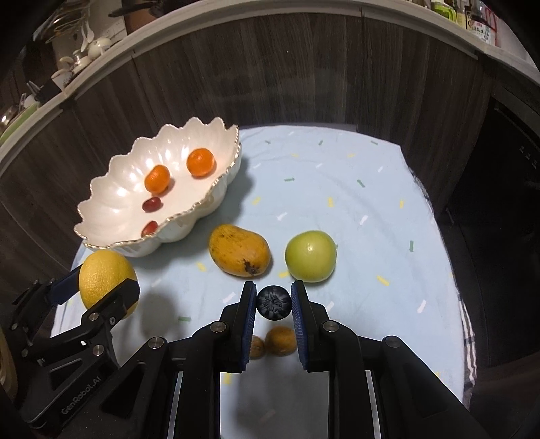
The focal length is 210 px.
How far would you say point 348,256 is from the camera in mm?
202

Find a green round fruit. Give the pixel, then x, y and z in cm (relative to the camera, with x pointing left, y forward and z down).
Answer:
(311, 256), at (-3.1, 16.9, 1.9)

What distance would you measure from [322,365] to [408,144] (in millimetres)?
640

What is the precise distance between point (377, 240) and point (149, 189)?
321 millimetres

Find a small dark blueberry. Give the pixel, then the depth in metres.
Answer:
(273, 301), 0.105 metres

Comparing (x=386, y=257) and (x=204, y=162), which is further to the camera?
(x=204, y=162)

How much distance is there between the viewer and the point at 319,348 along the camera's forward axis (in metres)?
0.069

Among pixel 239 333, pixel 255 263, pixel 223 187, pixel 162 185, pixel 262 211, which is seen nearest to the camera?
pixel 239 333

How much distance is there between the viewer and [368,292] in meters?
0.176

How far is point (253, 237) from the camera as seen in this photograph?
0.646 ft

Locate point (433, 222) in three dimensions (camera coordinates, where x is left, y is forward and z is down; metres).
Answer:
(-0.197, 0.201, -0.013)

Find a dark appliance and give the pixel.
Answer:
(500,203)

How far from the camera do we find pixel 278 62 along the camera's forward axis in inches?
14.24

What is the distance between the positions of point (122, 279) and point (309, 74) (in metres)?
0.519

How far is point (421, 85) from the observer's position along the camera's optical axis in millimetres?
321

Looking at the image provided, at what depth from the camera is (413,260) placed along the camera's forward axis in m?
0.183

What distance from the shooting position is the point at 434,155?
0.474 meters

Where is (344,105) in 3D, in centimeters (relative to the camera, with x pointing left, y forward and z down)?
(-18.0, 43.3, -32.2)

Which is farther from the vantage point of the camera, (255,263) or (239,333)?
(255,263)

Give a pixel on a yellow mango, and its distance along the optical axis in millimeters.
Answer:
[239,250], 188 millimeters

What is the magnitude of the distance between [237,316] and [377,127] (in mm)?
579

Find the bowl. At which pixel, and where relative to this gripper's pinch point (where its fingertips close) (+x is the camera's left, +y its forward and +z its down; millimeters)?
[111, 206], offset (280, 150, -83)

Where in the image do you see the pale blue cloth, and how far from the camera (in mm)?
(338,189), 262 mm
